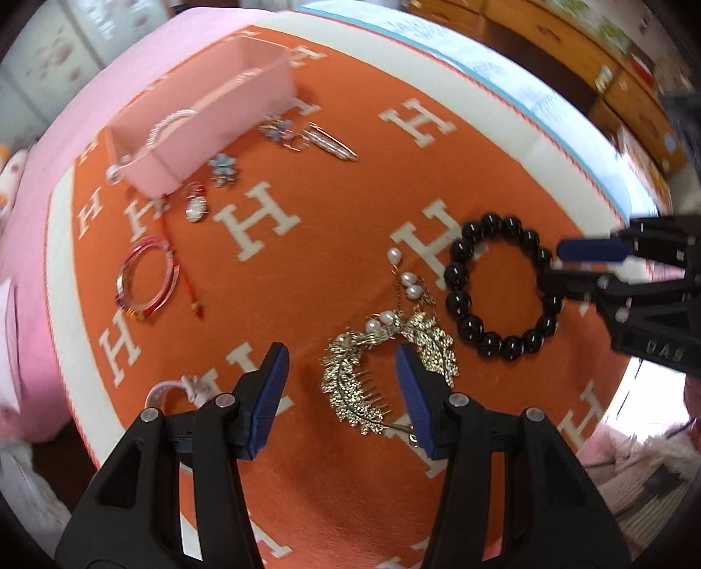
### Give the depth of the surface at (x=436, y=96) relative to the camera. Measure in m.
It's about 0.196 metres away.

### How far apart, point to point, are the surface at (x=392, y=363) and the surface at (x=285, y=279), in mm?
approx 78 millimetres

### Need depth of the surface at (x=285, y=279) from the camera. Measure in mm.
Approximately 156 millimetres.

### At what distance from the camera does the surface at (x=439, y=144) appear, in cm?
17.8 centimetres, roughly.

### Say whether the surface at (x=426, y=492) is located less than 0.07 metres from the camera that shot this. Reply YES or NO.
NO

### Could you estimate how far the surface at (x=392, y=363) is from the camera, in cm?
13.9 centimetres, roughly.

